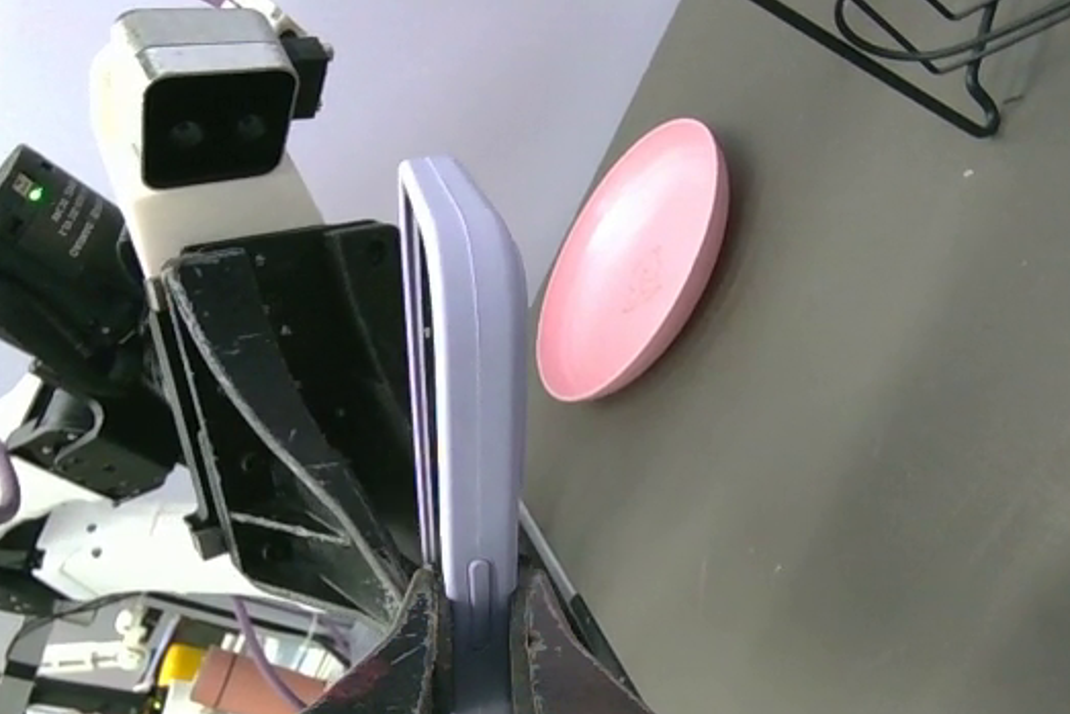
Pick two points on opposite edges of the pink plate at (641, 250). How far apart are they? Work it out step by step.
True size ≈ 19.0 cm
Edge pixels: (568, 399), (705, 125)
Apparent size = √((705 − 568)² + (399 − 125)²) = 306 px
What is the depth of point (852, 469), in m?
0.339
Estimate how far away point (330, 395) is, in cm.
24.1
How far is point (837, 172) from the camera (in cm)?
40.7
